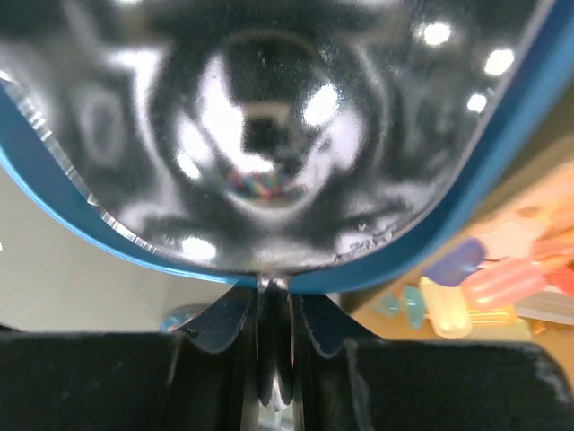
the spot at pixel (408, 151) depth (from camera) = 10.6 centimeters
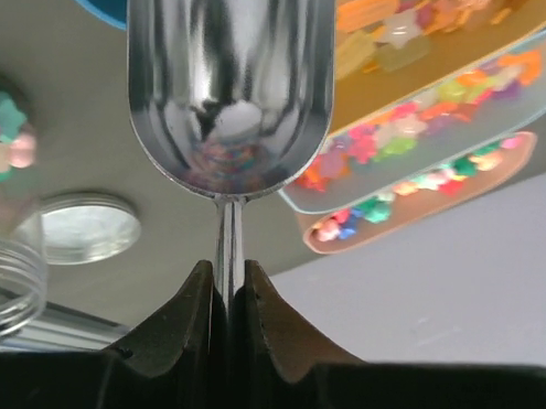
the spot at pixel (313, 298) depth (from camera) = 59.9 centimeters
